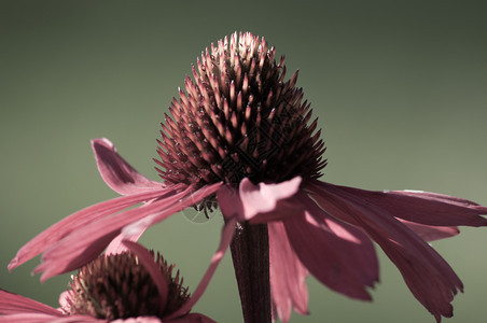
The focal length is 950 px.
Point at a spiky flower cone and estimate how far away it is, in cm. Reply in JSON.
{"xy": [238, 121], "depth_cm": 19.7}
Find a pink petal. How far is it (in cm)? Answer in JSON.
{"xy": [110, 230], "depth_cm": 16.6}
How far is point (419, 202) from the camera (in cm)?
19.5
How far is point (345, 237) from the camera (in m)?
0.161
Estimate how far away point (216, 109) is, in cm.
20.1
